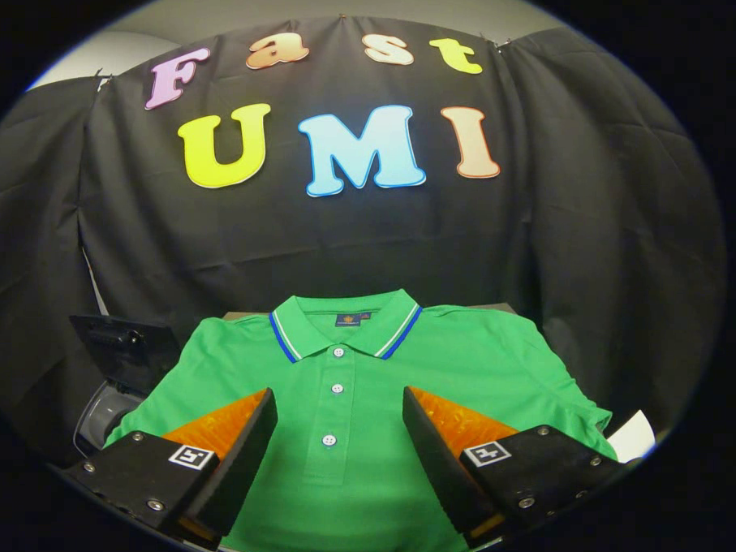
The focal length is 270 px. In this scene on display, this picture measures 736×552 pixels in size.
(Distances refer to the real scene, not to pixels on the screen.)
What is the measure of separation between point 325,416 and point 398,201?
704 millimetres

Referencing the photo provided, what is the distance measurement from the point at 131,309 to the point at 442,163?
3.967 ft

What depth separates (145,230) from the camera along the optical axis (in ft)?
2.129

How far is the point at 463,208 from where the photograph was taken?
0.758 meters

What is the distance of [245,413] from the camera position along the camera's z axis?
0.361ft

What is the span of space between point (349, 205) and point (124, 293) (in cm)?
87.6

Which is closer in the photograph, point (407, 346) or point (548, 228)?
point (407, 346)

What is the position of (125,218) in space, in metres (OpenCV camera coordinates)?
(-0.817, -0.236, 0.599)

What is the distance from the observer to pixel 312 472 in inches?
4.57

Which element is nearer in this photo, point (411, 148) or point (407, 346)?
point (407, 346)

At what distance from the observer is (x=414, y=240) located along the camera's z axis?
79.2 cm

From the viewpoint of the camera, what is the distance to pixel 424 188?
2.425 feet

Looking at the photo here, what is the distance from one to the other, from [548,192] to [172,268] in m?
1.249

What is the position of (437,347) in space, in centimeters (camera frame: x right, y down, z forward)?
(6.4, 7.3, 22.6)

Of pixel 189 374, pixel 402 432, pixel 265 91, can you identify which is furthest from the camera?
pixel 265 91

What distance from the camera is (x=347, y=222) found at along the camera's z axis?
0.776m

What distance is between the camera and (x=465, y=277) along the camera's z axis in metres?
0.834

